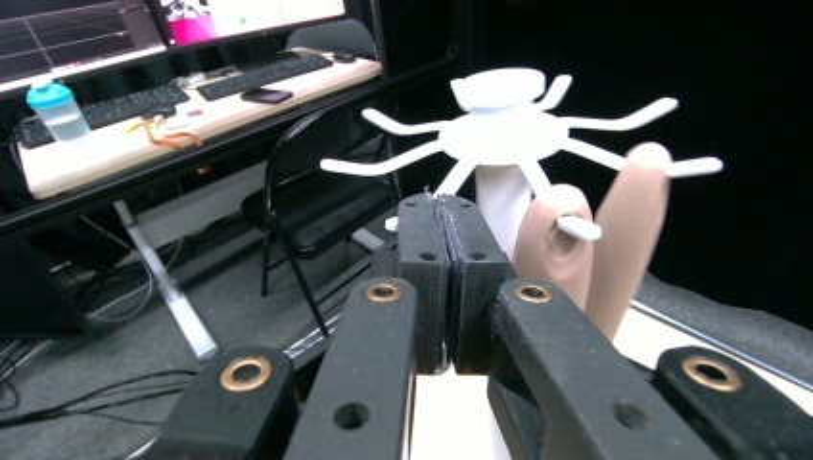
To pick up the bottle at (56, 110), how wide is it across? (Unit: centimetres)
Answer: 9.4 centimetres
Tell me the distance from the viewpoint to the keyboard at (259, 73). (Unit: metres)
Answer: 1.420 metres
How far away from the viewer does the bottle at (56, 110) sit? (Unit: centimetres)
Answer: 99.4 centimetres
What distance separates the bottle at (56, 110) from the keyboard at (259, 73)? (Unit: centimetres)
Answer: 59.9 centimetres
